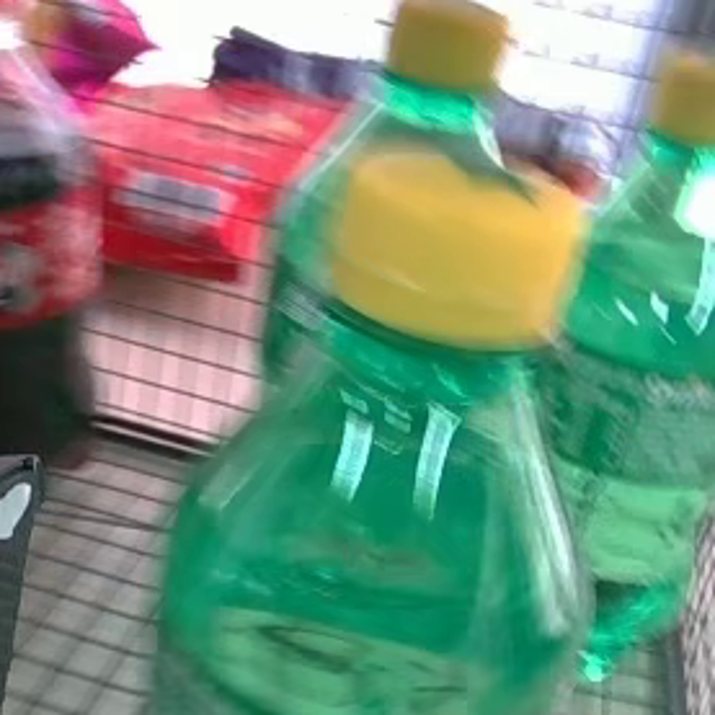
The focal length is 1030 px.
For reaching the yellow cap located at (447, 256), does the bottle go up or down in the picture?
Answer: up
Hey, can you tell me if the yellow cap located at (447, 256) is narrower than 1.3 inches?
Answer: yes
